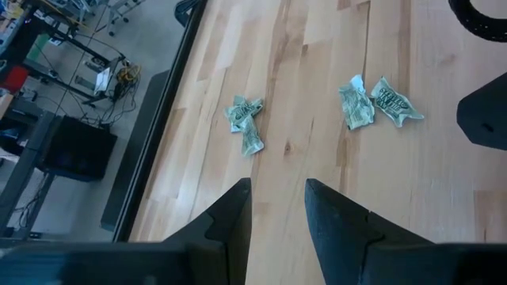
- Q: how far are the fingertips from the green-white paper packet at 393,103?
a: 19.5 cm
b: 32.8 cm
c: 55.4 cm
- a
